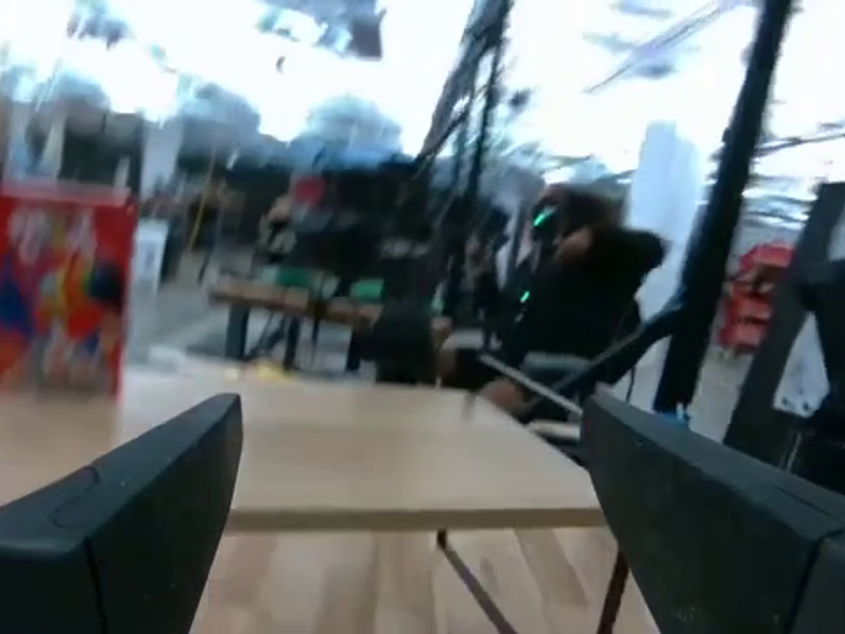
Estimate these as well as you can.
How far should I advance the hand so its fingertips are level with the red box @ 59,223?
21.5 centimetres more.
Is the target, the red box @ 59,223, left or right of where the fingers are?
Left, as far as I can tell.
